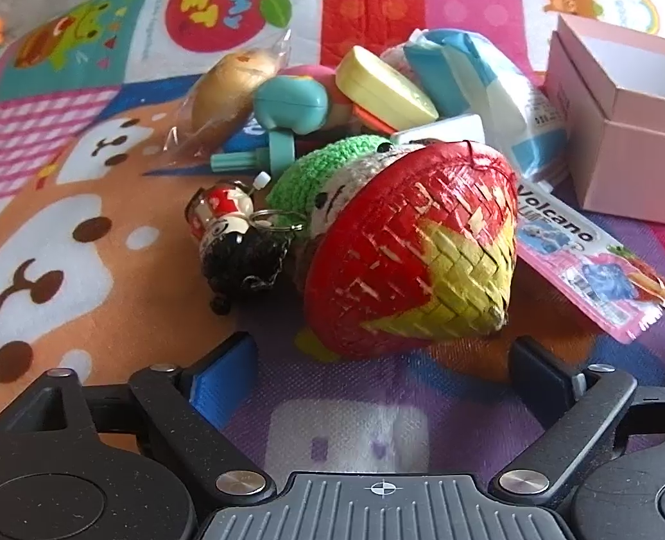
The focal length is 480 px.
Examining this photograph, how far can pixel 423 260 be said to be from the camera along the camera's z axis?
121mm

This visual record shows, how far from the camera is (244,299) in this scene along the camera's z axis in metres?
0.182

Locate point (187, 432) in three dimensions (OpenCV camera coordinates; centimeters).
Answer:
(-2.6, 2.8, 7.8)

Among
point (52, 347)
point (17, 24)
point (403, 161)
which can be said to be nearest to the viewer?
point (403, 161)

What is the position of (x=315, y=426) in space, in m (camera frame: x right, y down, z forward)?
(-0.006, 0.049, 0.145)

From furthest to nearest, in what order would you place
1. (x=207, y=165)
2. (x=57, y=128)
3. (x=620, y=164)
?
(x=57, y=128) → (x=207, y=165) → (x=620, y=164)

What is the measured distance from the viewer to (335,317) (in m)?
0.131

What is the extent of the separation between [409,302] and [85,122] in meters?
0.369

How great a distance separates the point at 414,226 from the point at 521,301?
84mm

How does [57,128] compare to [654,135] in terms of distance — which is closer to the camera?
[654,135]

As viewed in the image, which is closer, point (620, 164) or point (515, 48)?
point (620, 164)

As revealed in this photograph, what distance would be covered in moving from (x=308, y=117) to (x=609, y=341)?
16.9 centimetres

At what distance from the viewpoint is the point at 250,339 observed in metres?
0.137

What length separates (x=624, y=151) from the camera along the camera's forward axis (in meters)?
0.192

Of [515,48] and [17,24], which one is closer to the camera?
[515,48]

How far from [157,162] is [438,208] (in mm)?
213

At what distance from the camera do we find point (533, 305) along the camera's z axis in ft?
0.581

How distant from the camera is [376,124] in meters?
0.226

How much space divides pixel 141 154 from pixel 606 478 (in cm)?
30.2

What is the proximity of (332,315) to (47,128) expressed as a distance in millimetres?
397

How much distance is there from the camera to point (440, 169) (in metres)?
0.120

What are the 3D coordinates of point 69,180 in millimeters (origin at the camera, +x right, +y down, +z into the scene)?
(-173, -54, 276)

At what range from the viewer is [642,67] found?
0.312 metres
